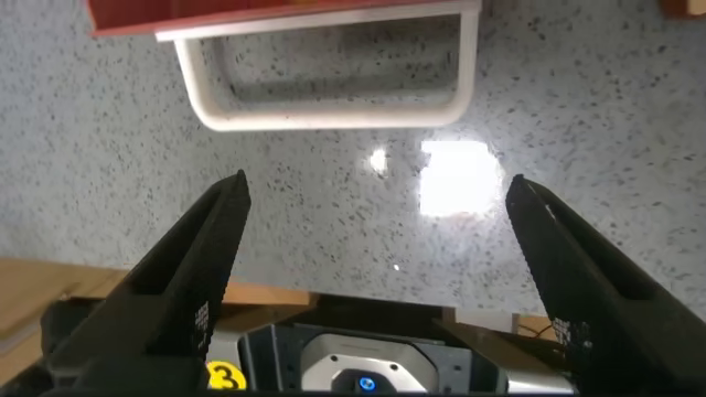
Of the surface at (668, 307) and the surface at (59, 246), the surface at (59, 246) is lower.
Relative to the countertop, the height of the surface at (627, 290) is 143 mm.
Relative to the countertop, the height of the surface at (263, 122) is 38 mm.
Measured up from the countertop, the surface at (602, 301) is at 148 mm.
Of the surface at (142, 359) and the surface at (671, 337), the surface at (671, 337) is lower.
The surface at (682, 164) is 0 mm above the countertop.
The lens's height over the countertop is 215 mm.
